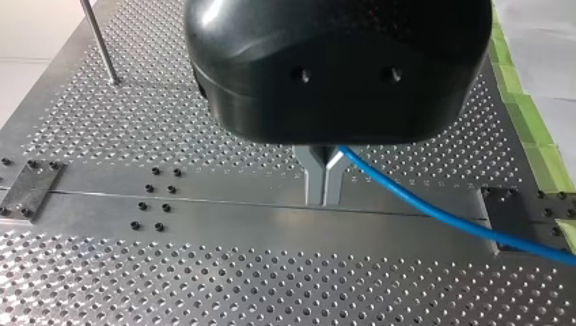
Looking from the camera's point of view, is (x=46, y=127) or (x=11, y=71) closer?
(x=46, y=127)

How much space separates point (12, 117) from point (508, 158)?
2.475ft

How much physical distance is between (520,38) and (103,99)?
790 mm

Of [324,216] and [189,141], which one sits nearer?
[324,216]

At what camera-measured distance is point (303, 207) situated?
21.36 inches

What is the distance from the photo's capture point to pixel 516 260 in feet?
1.64

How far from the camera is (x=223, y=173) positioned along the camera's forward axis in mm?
578

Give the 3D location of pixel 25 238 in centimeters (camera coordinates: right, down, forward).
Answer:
(-32.6, 7.6, 50.4)

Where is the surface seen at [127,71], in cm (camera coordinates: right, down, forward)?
(-29.0, -18.3, 72.4)

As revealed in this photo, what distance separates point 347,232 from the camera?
20.44 inches

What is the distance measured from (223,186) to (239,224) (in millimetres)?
67

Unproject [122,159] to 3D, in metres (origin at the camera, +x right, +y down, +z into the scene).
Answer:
(-0.242, -0.023, 0.590)

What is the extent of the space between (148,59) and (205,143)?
24.7cm

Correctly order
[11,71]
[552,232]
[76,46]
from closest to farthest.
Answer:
1. [552,232]
2. [76,46]
3. [11,71]

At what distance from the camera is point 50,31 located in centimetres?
171.8

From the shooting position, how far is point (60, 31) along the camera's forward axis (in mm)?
1715

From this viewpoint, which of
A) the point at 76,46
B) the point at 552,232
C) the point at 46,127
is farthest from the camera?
the point at 76,46

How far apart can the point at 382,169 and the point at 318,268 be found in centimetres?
18.5

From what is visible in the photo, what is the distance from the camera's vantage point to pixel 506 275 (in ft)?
1.59

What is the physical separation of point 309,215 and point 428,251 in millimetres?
153

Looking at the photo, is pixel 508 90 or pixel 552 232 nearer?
pixel 552 232

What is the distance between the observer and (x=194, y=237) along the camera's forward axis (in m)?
0.51

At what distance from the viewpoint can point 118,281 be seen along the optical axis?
1.540 ft
